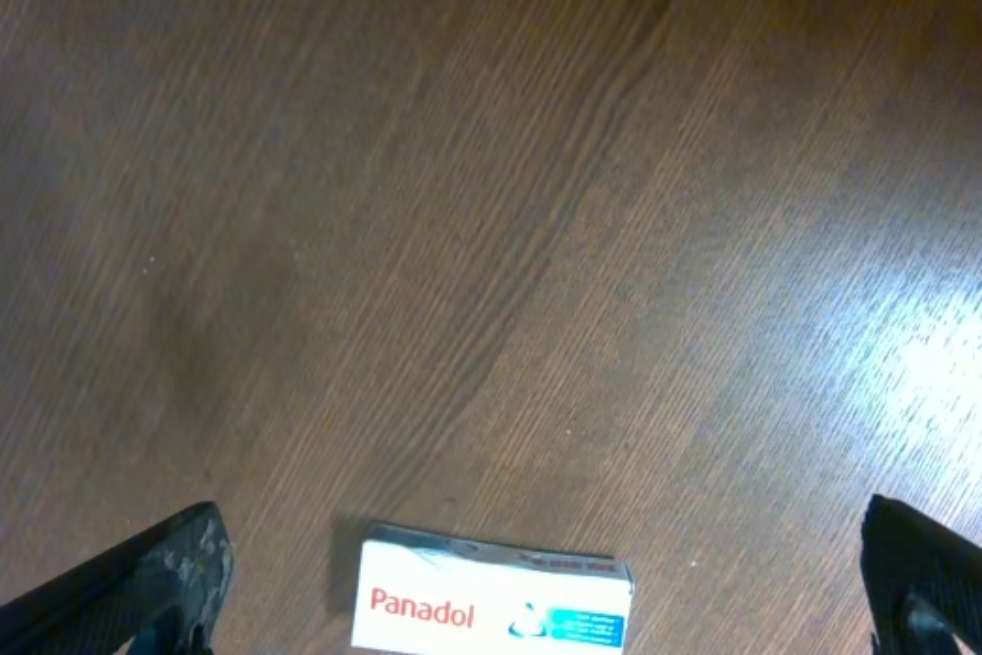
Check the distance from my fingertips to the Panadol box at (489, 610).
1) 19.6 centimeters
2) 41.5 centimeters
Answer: 1
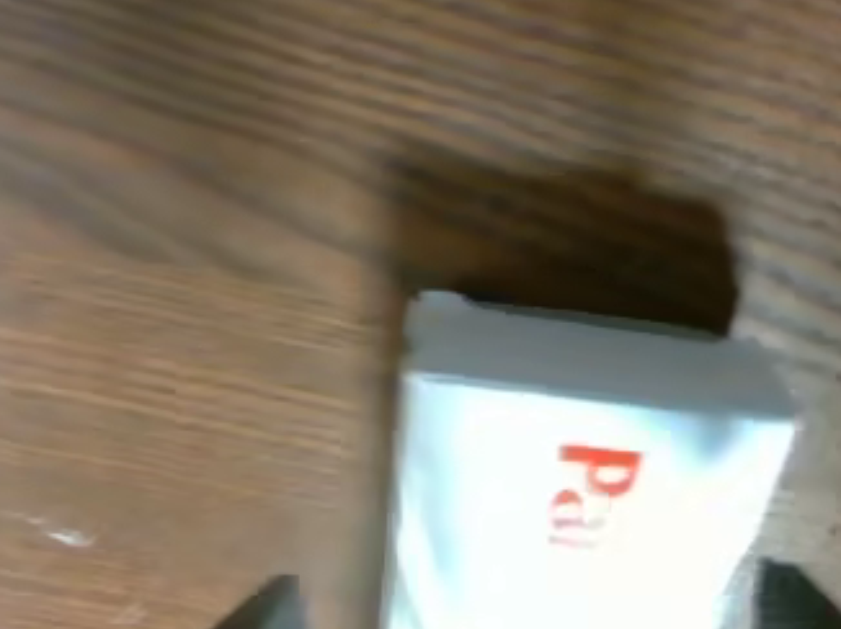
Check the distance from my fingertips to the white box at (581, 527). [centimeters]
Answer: 2.2 centimeters
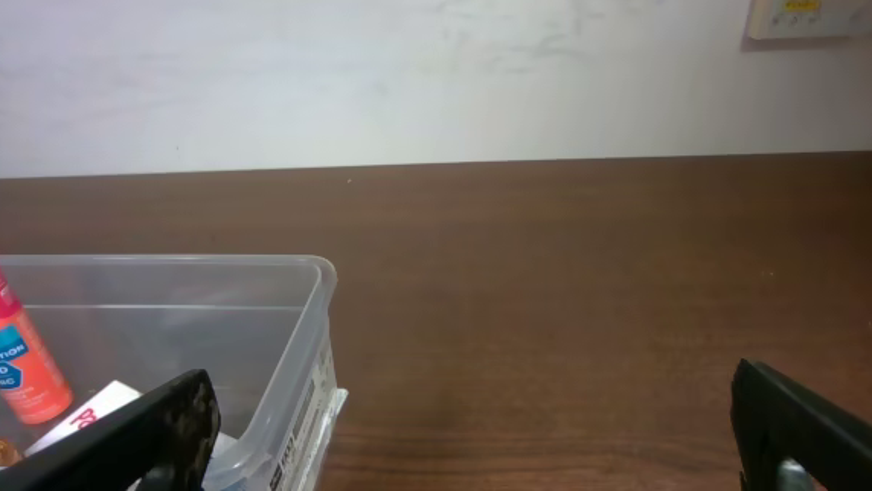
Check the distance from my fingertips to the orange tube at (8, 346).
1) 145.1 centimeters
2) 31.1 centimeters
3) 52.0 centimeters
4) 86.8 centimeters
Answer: 2
